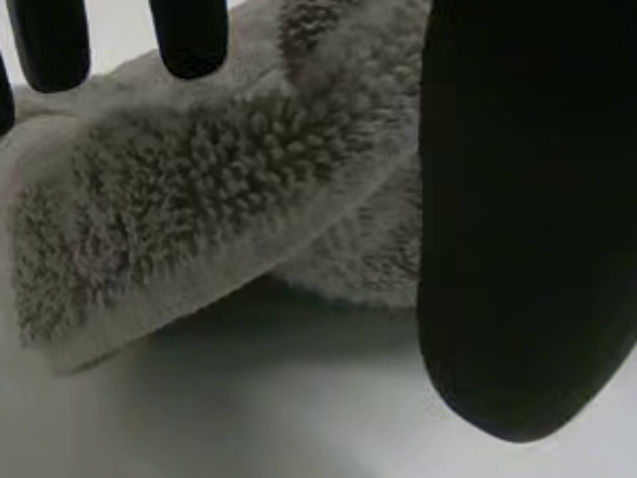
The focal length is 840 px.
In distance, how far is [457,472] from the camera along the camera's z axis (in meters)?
0.164

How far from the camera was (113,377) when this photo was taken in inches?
7.29

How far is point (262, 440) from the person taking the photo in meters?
0.169

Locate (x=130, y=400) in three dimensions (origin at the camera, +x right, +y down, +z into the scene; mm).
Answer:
(-41, 36, 178)

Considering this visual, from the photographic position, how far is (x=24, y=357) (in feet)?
0.625

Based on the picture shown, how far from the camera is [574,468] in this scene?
16.7 cm

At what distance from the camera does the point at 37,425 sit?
0.561ft

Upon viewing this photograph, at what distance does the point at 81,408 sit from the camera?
176mm

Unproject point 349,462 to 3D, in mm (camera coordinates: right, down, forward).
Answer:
(6, 44, 165)

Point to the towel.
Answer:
(185, 202)

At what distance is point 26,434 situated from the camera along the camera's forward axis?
0.552 feet
